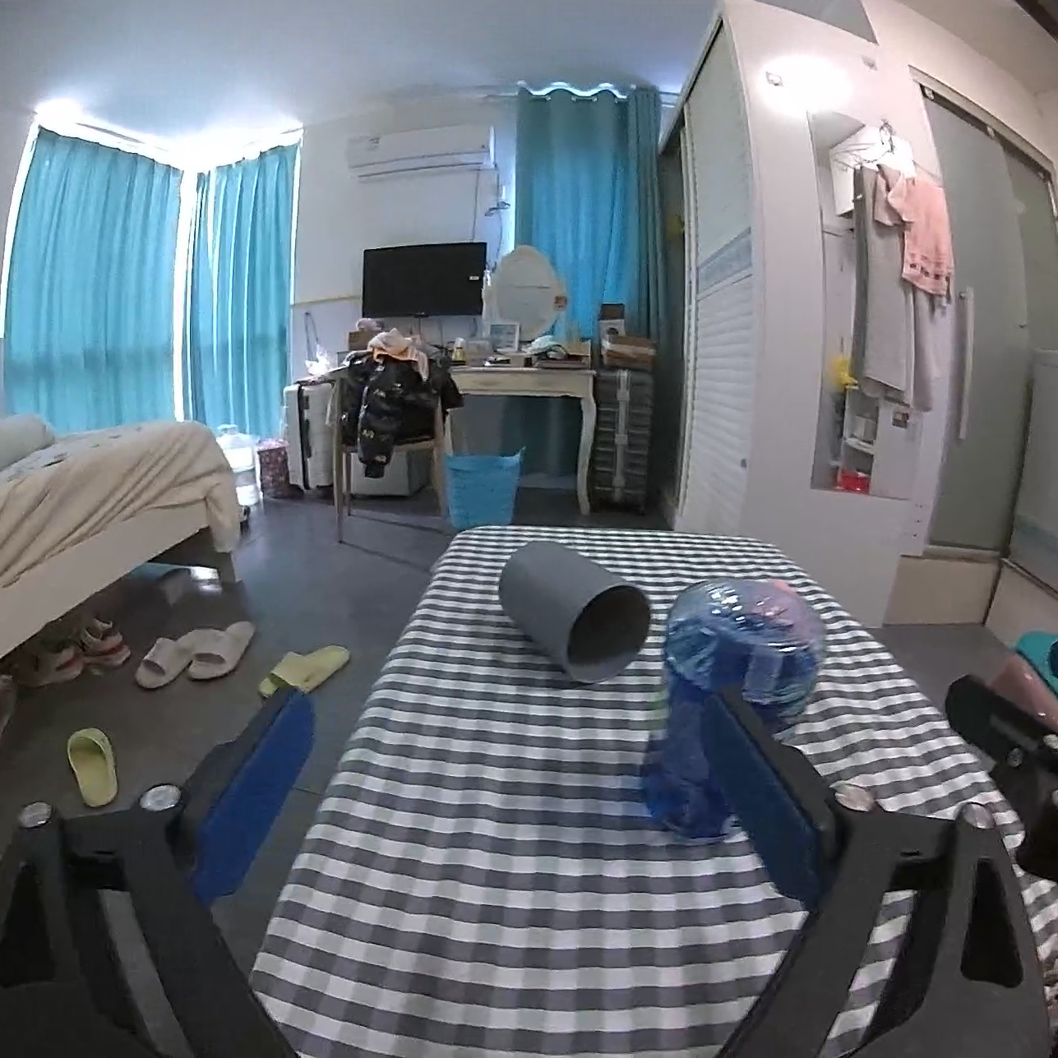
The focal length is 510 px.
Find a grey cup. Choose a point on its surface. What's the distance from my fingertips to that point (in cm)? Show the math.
Where the fingertips would meet: at (504, 683), depth ≈ 13.1 cm
Grey cup: at (545, 596), depth ≈ 32.6 cm
Forward = object depth − fingertip depth = 32.6 − 13.1 = 19.5 cm
Right of the fingertips ≈ 2.6 cm
Down from the fingertips ≈ -0.6 cm
Total distance = √(forward² + right² + down²) = √(19.5² + 2.6² + (-0.6)²) = 19.7 cm
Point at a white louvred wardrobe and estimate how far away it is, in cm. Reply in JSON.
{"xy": [727, 146], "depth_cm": 112.6}
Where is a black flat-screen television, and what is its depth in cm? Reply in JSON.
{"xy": [408, 280], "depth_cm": 255.2}
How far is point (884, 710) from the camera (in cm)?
26.6
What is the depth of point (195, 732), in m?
0.909
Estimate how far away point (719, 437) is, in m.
1.533
